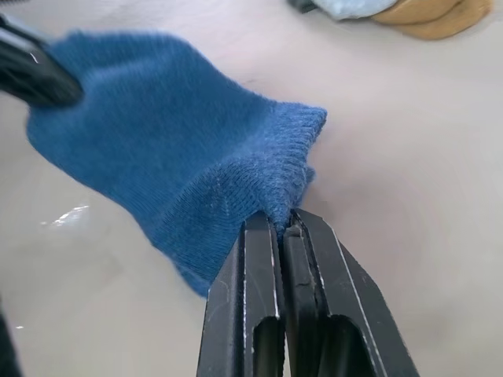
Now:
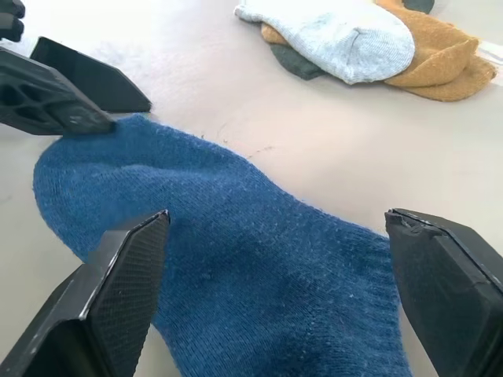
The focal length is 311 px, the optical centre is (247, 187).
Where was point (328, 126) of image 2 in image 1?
[307, 62]
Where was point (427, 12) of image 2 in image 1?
out of view
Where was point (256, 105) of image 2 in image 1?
[250, 39]
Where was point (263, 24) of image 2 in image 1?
out of view
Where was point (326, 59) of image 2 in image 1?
out of view
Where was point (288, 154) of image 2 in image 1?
[266, 87]
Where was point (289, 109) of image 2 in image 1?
[278, 44]
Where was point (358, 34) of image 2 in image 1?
out of view
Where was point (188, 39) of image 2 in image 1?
out of view
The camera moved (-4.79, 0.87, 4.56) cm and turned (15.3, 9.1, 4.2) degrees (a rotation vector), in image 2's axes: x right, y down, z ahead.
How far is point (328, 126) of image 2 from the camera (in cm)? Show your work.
Same point in image 1: (307, 62)
Lens distortion: small
Without the rotation = (307, 62) rotated by (-15.3, -9.1, -4.2) degrees = (249, 150)
Disparity in x = 249 - 328 = -79 px
Pixels from centre = 249 - 247 = 2 px
Depth = (focal length * move right - pixels from centre * move ahead) / disparity = (311 * (-4.79) - 2 * 4.56) / (-79) = (-1489.69 - 9.12) / (-79) = -1498.81 / (-79) = 19.0 cm
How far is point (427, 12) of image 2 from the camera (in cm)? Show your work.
Same point in image 1: out of view, so can't triangulate
Depth by eye: about 26.3 cm
